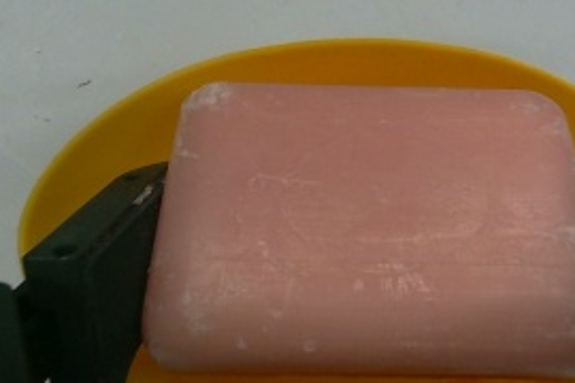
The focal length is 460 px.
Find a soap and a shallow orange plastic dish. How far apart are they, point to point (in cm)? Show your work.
Soap: pixel (380, 247), depth ≈ 7.2 cm
Shallow orange plastic dish: pixel (122, 143), depth ≈ 9.3 cm
Gap across the image ≈ 5.2 cm
Depth gap = 9.3 - 7.2 = 2.1 cm
Distance = sqrt(gap across the image^2 + depth gap^2) = sqrt(5.2^2 + 2.1^2) = 5.6 cm
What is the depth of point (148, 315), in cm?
7.0
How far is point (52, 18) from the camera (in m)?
0.161
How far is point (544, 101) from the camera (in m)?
0.085
